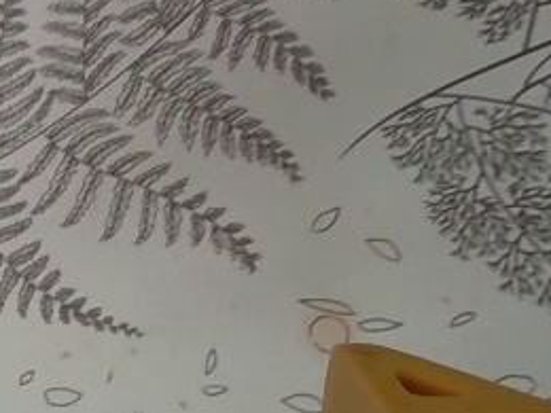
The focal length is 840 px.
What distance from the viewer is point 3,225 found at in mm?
185

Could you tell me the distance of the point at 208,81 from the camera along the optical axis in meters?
0.18

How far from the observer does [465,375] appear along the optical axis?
91 millimetres

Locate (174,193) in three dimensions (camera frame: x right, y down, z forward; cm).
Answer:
(-2.1, -0.3, 17.8)

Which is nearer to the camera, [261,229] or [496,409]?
[496,409]

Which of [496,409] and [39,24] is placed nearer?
[496,409]

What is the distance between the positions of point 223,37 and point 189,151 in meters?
0.03

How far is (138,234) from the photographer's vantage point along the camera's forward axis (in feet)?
0.59

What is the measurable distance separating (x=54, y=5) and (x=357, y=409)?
0.13 meters

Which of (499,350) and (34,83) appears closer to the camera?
(499,350)

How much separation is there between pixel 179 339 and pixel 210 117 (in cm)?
4.6

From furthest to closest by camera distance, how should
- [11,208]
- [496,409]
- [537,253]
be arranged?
1. [11,208]
2. [537,253]
3. [496,409]

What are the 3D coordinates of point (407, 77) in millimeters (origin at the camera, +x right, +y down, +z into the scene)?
(26, -26, 169)

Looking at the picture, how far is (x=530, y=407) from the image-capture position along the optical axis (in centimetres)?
8.5

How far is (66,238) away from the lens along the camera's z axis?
182 mm

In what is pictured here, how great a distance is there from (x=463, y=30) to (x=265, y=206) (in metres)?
0.05

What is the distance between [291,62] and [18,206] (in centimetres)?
6.9

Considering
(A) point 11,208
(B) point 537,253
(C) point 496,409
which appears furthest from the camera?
(A) point 11,208

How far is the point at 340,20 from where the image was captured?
17.2cm

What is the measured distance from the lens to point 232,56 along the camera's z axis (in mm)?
176

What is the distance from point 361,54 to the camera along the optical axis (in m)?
0.17

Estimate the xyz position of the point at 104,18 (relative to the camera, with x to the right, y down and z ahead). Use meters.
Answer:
(-0.038, -0.042, 0.183)
